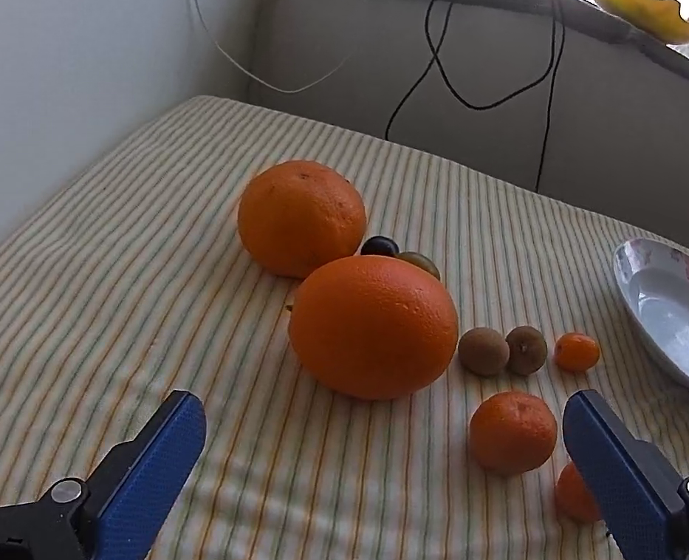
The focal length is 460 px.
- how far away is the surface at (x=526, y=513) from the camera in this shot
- 172 mm.
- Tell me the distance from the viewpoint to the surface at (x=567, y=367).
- 241 mm.
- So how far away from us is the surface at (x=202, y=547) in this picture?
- 142 mm.
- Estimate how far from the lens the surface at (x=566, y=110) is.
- 514 mm.
